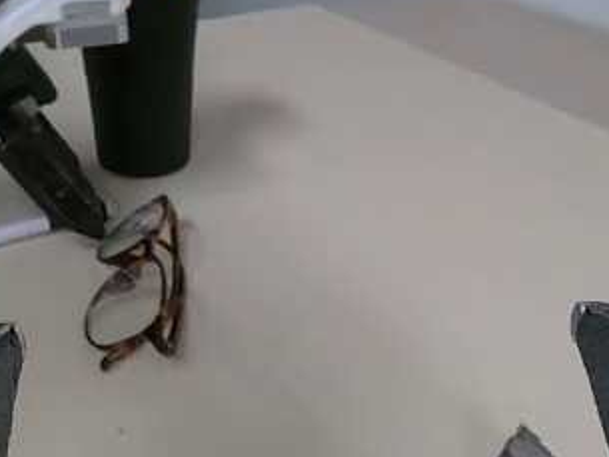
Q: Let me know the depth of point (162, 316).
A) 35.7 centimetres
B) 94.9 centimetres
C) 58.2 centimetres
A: A) 35.7 centimetres
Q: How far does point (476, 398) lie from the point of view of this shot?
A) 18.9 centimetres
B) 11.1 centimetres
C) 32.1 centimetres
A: C) 32.1 centimetres
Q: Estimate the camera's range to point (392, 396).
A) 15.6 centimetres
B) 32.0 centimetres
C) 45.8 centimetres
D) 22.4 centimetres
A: B) 32.0 centimetres
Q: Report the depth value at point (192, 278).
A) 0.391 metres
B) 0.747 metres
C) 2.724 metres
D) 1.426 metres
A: A) 0.391 metres
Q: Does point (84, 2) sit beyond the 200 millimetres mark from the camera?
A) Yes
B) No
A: A) Yes
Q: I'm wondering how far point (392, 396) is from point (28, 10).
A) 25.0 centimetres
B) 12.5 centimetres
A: A) 25.0 centimetres
